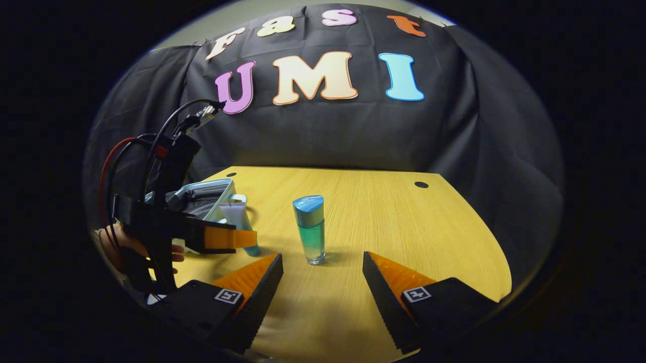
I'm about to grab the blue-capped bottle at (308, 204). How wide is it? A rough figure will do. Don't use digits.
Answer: four centimetres
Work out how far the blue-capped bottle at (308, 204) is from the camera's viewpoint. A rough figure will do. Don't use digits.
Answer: twenty-two centimetres
